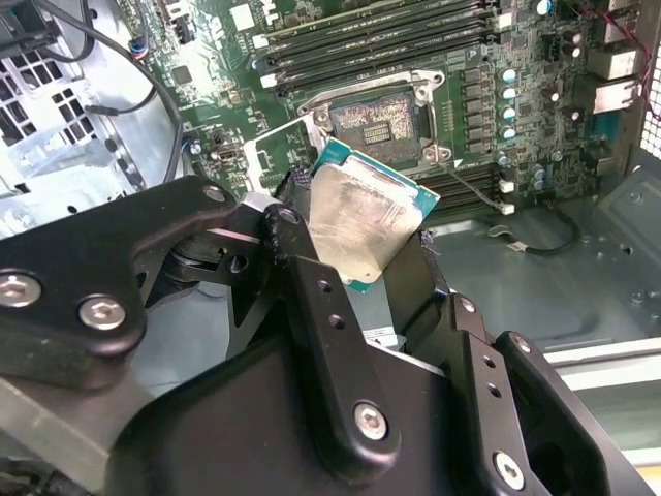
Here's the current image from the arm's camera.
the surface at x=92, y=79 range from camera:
294 mm
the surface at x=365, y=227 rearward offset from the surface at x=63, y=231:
78 mm
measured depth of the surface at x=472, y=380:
84 mm
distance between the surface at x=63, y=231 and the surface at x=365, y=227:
98 mm
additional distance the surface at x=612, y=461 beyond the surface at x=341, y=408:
22 mm
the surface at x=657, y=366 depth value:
218 mm
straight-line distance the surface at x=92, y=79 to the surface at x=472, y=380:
327 mm
